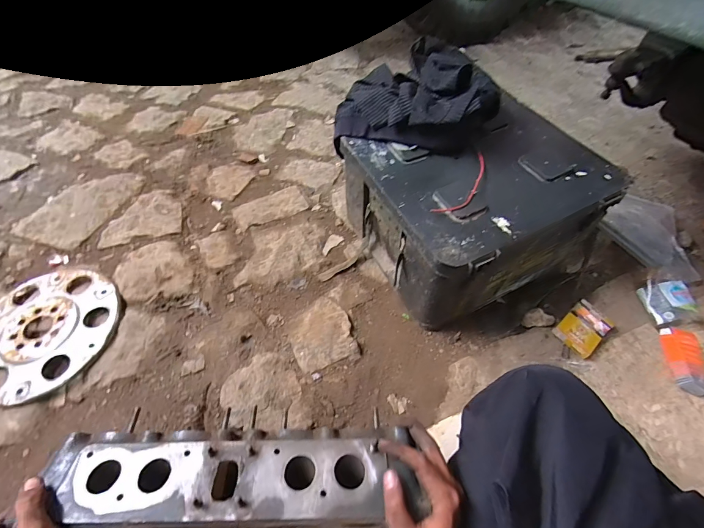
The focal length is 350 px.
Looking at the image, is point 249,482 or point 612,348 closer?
point 249,482

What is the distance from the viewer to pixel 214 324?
0.664m

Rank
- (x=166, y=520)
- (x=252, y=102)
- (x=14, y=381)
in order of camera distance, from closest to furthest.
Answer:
(x=166, y=520) < (x=14, y=381) < (x=252, y=102)

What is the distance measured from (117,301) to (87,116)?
77.5cm

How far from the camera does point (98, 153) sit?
0.982 metres

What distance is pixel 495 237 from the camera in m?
0.506

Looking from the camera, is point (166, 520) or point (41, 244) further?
point (41, 244)

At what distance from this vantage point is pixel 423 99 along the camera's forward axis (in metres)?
0.581

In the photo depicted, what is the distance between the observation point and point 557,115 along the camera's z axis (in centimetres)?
108.3

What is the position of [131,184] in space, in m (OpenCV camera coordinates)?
(-0.570, -0.206, 0.892)

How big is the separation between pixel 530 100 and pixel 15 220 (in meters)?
1.511

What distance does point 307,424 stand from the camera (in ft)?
1.793

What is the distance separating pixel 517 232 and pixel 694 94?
0.778ft

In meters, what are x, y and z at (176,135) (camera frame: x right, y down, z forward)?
(-0.527, -0.387, 1.040)

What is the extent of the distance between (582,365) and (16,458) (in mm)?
947

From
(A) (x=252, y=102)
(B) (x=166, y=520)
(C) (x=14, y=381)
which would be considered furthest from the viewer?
(A) (x=252, y=102)

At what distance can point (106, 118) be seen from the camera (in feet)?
3.559

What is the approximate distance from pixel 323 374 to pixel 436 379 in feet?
0.653

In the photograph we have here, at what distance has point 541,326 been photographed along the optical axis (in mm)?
653

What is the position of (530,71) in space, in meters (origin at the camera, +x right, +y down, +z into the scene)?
(0.642, -0.690, 1.241)

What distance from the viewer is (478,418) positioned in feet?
1.381

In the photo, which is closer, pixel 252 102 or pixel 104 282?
pixel 104 282

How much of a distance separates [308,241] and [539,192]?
46.8 centimetres
